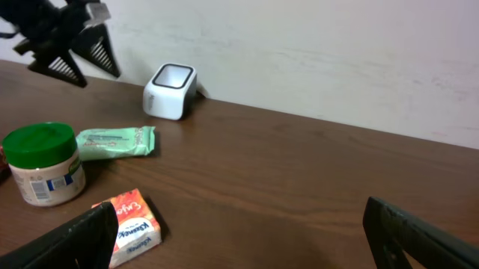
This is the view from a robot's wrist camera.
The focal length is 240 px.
**If I add a logo on one half, which half makes it overlap the jar @ [40, 149], right or left?**
left

**Suppose the jar @ [40, 149] is dragged straight away from the crinkly orange-and-white packet @ [138, 237]. Which way does it move in the camera's view, left or right?**
left

**From which side should air be blown at the crinkly orange-and-white packet @ [138, 237] to move it away from the photo's middle, right or left?**
right

**Which of the jar @ [40, 149] or the crinkly orange-and-white packet @ [138, 237] sits with a smaller gap to the image's lower border?**
the crinkly orange-and-white packet

